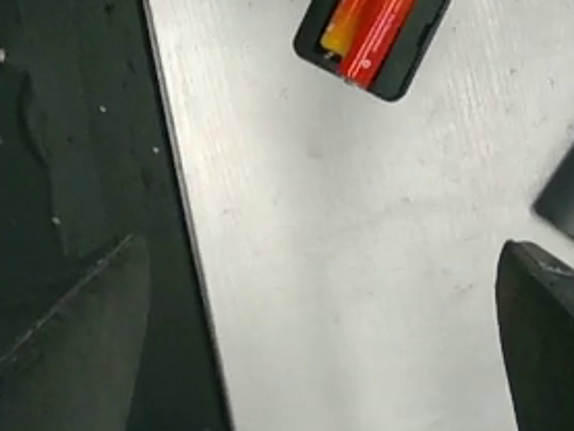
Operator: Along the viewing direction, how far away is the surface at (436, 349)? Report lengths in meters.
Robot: 0.402
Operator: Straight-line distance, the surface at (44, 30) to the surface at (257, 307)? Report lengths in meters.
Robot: 0.180
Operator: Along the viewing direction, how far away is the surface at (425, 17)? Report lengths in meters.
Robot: 0.230
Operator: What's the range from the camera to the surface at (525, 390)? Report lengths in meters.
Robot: 0.129
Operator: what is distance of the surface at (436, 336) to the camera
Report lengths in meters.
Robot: 0.402
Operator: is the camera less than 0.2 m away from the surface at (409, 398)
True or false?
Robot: false
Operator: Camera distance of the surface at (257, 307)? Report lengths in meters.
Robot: 0.411
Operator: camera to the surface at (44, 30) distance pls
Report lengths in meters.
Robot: 0.424
